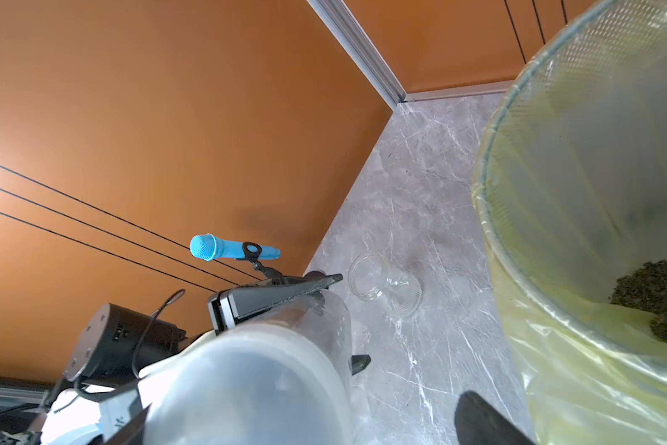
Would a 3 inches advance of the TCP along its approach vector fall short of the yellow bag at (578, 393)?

No.

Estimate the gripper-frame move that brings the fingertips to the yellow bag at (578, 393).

Right 5.0 inches, down 1.3 inches, forward 1.2 inches.

